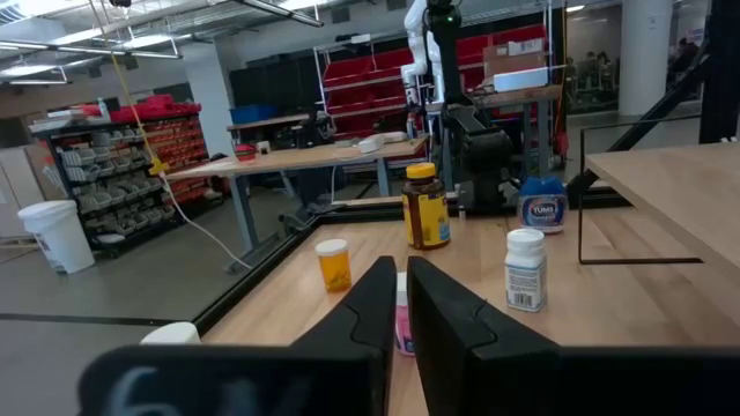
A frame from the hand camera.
Give me the width of the small white bottle at pixel (525, 240), please.
about 44 millimeters

Distance of the small white bottle at pixel (525, 240) relative to the blue-capped bottle at pixel (544, 197)?
about 220 millimeters

What is the longest measurement of the small white bottle at pixel (525, 240)?
about 93 millimeters

Which is nearer to us in this shot, the small white bottle at pixel (525, 240) or the white cap at pixel (330, 247)?
the small white bottle

